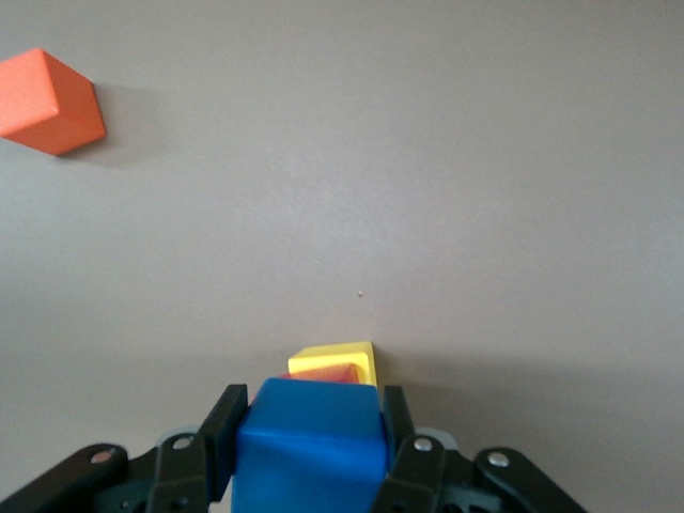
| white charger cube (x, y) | no white charger cube visible |
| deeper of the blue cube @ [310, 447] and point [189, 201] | point [189, 201] |
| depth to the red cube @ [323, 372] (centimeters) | 23.1 |
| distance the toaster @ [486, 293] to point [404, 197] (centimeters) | not in the image |
